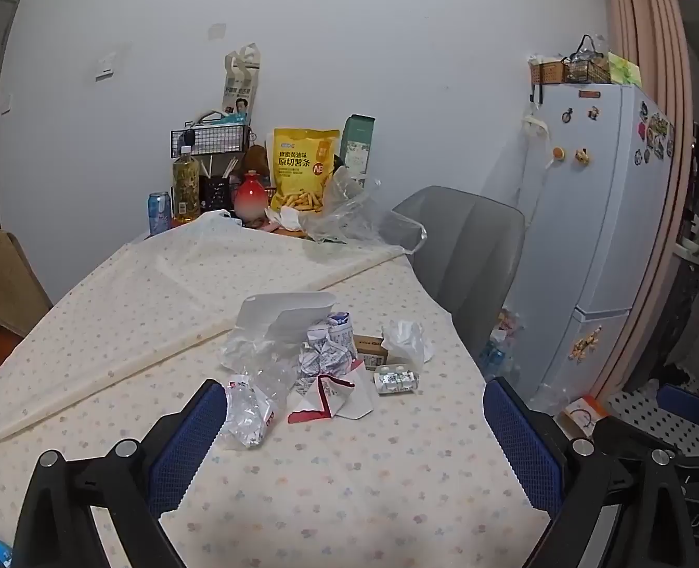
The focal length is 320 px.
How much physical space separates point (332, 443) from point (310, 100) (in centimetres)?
108.9

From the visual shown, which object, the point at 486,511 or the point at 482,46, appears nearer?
the point at 486,511

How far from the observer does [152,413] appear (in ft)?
0.855

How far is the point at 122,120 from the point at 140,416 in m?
1.193

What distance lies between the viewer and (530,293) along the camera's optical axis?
3.952 feet

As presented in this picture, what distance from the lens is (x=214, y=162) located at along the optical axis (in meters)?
0.912

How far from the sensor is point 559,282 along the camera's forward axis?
103.7 cm

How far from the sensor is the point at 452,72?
1008 mm

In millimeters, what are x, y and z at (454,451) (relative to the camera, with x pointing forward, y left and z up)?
(266, -101, -161)

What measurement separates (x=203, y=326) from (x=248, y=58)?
0.976 metres

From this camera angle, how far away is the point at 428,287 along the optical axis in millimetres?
964

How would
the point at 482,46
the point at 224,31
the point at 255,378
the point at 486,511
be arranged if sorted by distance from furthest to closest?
the point at 482,46
the point at 224,31
the point at 255,378
the point at 486,511

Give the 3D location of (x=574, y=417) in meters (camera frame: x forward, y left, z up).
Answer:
(1.039, -0.974, -0.573)

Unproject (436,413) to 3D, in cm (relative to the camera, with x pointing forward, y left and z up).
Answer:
(31.3, -9.3, -13.8)

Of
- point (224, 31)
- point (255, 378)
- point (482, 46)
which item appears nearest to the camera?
point (255, 378)

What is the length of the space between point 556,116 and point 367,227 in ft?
3.132

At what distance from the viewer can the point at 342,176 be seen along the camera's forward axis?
602mm

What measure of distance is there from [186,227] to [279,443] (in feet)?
1.697

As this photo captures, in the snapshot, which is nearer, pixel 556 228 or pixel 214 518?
pixel 214 518

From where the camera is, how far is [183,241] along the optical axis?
1.952 ft

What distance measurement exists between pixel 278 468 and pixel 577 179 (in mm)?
1239

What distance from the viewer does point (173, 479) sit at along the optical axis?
0.065m

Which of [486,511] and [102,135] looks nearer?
[486,511]
